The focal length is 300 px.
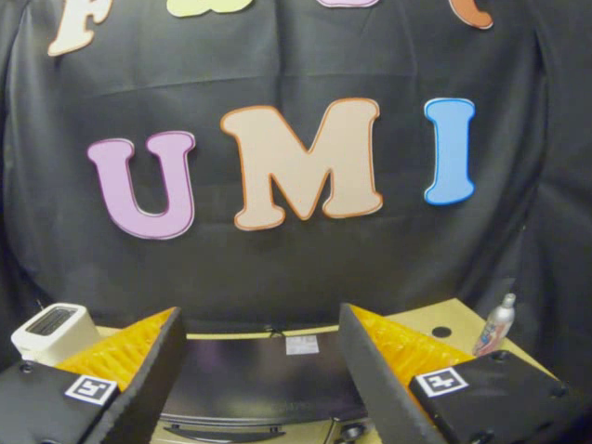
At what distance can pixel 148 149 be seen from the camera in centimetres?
62.9

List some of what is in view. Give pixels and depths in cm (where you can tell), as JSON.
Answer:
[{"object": "handle", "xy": [228, 436]}, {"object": "white toaster-like appliance", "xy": [55, 329], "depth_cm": 45.3}, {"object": "toaster oven", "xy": [257, 389], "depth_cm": 33.8}, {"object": "small bottle", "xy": [496, 326], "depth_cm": 53.0}]

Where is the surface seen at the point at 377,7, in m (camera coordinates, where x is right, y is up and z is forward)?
(0.235, 0.618, 0.576)

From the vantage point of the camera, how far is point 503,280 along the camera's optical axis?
2.775ft

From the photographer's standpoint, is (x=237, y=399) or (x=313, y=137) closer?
(x=237, y=399)

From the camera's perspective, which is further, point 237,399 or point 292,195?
point 292,195

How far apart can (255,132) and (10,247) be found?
0.885 meters

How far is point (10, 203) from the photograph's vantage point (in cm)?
61.7

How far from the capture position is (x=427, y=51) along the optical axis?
0.619 metres

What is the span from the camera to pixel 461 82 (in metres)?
0.649

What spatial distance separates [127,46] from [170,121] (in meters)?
0.280

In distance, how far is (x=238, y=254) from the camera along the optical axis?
71.1 centimetres

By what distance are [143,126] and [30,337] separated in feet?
2.006

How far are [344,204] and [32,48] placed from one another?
1.083 meters

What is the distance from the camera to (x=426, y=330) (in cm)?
69.9

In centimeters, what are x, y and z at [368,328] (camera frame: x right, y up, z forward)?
(3.2, -5.3, 12.3)

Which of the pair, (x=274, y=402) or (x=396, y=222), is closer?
(x=274, y=402)

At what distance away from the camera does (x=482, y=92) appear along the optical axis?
2.175 feet
